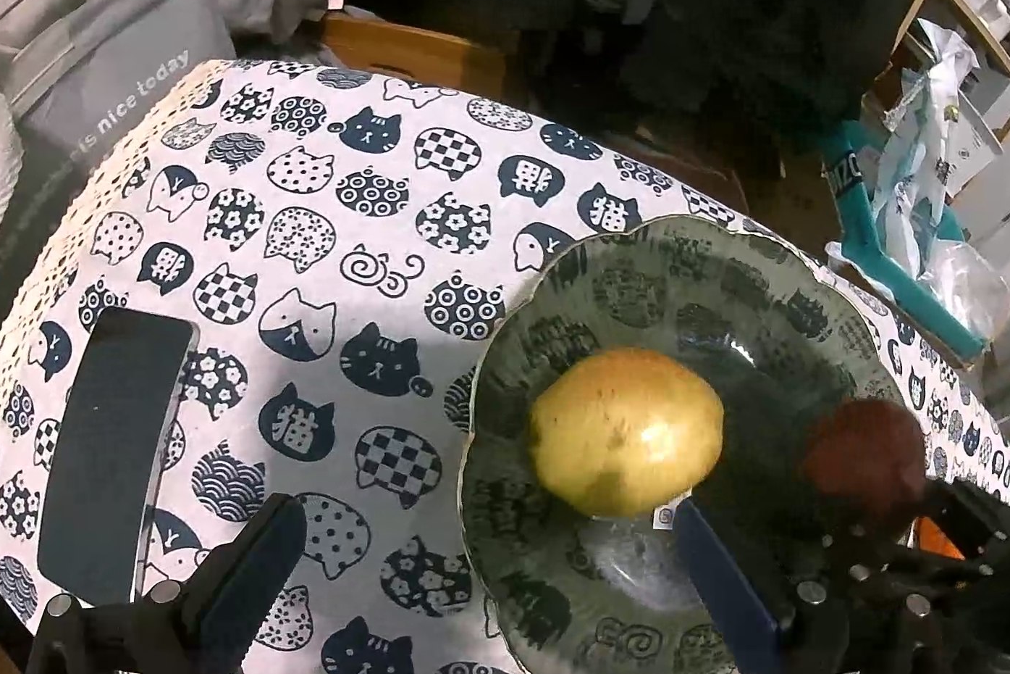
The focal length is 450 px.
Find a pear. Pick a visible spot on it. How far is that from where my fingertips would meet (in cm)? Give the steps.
Where the fingertips would meet: pixel (486, 483), depth ≈ 13.1 cm
Pear: pixel (625, 429), depth ≈ 15.0 cm
Forward = object depth − fingertip depth = 15.0 − 13.1 = 1.9 cm
Right of the fingertips ≈ 4.9 cm
Down from the fingertips ≈ -1.3 cm
Total distance = √(forward² + right² + down²) = √(1.9² + 4.9² + (-1.3)²) = 5.4 cm
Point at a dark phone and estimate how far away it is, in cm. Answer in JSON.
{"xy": [109, 451], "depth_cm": 16.2}
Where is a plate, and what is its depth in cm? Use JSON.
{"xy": [643, 284], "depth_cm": 23.6}
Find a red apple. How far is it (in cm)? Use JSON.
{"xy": [862, 459], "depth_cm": 12.5}
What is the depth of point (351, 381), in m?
0.209
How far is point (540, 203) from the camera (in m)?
0.239
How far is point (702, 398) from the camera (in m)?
0.156
